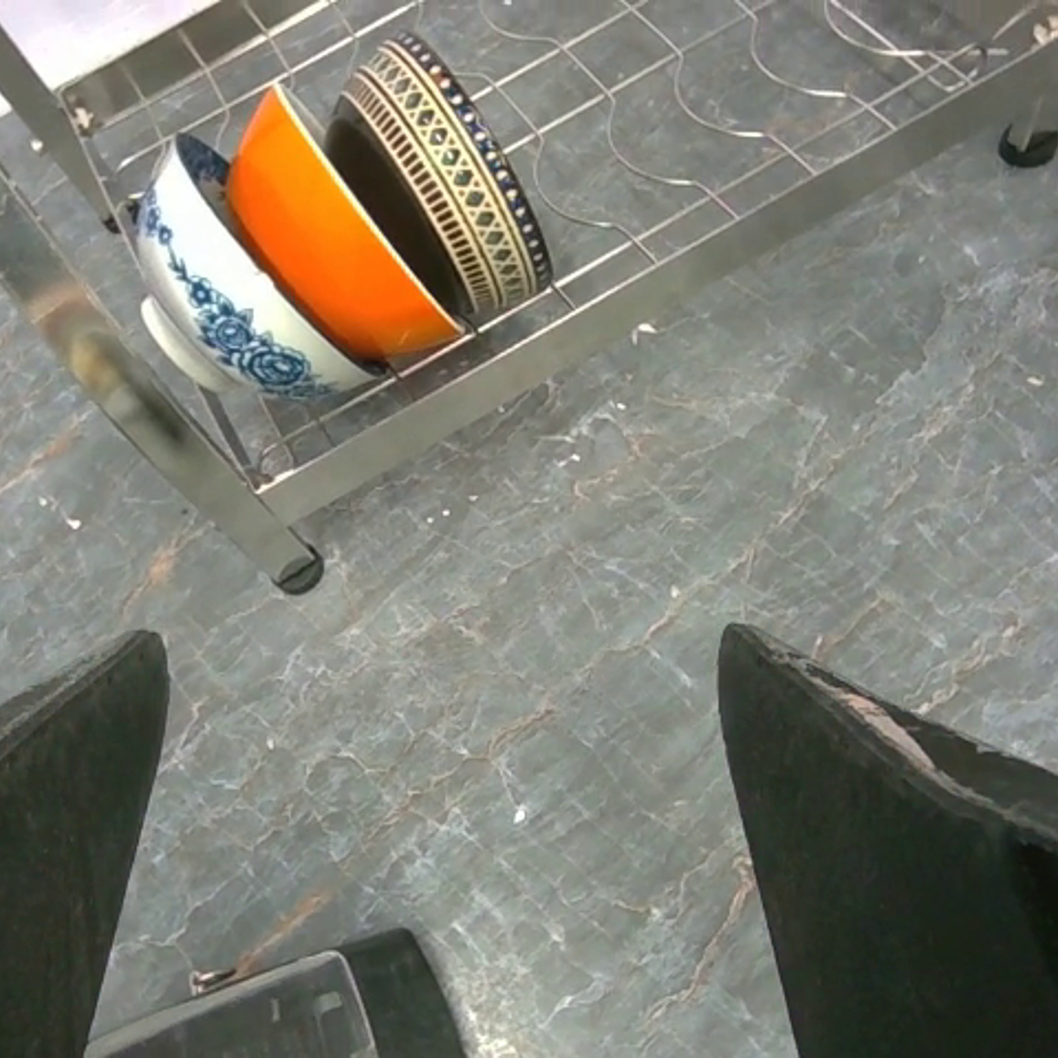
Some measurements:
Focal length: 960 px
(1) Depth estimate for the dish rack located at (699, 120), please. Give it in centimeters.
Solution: 47.7 centimeters
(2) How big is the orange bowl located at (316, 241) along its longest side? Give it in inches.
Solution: 3.8 inches
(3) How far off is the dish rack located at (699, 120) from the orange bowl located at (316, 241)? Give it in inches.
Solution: 9.9 inches
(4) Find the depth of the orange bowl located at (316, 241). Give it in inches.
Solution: 13.0 inches
